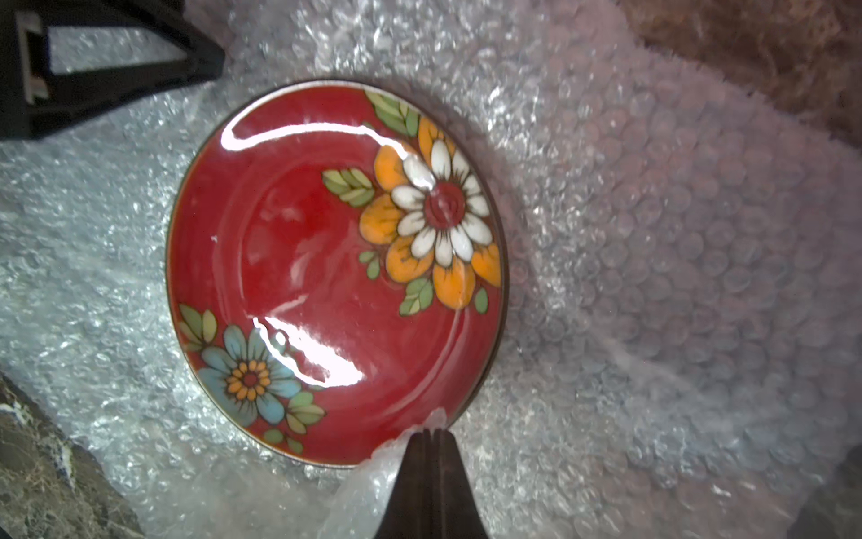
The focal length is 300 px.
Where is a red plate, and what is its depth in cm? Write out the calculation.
Position in the image: (336, 271)
Edges: (177, 338), (491, 199)
Span in the image = sqrt((491 - 177)**2 + (338 - 199)**2) = 343 px
Real span ~ 16.1 cm
Depth = focal length * real span / span in the image = 300 * 16.1 / 343 = 14.1 cm
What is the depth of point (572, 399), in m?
0.138
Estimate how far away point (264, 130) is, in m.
0.135
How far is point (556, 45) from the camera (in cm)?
12.7
